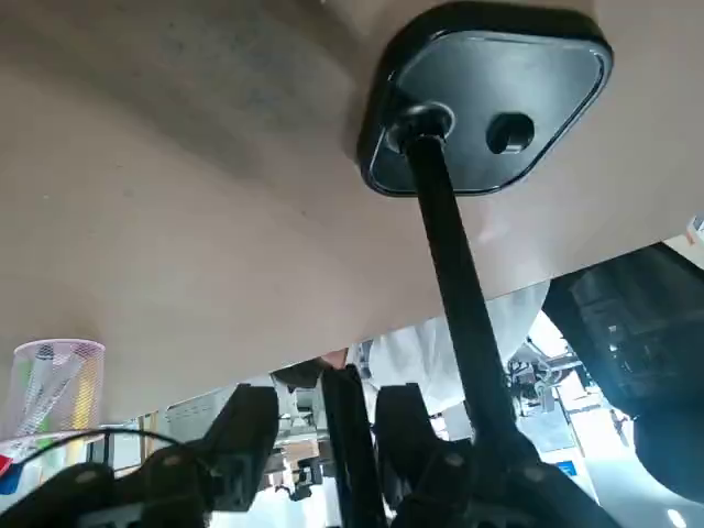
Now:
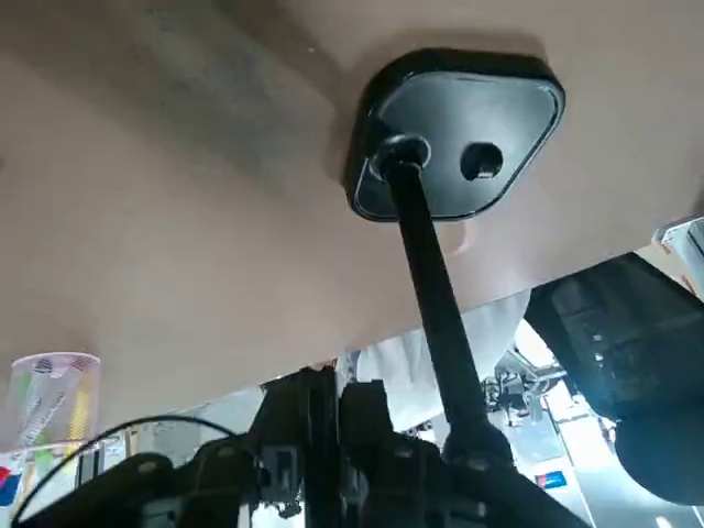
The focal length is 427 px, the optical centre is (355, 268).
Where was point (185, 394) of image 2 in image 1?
[193, 382]
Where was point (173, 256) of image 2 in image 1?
[174, 240]
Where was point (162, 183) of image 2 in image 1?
[158, 158]
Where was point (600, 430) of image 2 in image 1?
[612, 421]
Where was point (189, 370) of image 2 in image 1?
[196, 358]
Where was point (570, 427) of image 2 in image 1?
[581, 417]
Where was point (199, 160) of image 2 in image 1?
[198, 132]
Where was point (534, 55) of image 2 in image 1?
[580, 12]
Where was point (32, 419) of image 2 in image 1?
[33, 407]
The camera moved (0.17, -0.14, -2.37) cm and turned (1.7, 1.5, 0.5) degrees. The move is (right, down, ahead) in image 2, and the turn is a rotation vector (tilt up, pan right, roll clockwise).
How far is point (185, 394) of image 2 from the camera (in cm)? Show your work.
Same point in image 1: (193, 382)
Lens distortion: small
With the camera's turn undone = (193, 382) rotated by (-1.7, -1.5, -0.5) degrees = (180, 398)
Disparity in x = 180 − 185 = -5 px, too small to triangulate
Depth by eye ≈ 70.4 cm
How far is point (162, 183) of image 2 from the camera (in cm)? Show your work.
Same point in image 1: (158, 158)
Lens distortion: small
With the camera's turn undone = (158, 158) rotated by (-1.7, -1.5, -0.5) degrees = (145, 172)
Disparity in x = 145 − 162 = -17 px
Pixels from centre = 145 − 355 = -210 px
Depth = (focal length × move right − pixels from centre × move ahead) / disparity = (427 × 0.17 − (-210) × (-2.37)) / (-17) = (72.59 − 497.7) / (-17) = -425.11 / (-17) = 25.0 cm
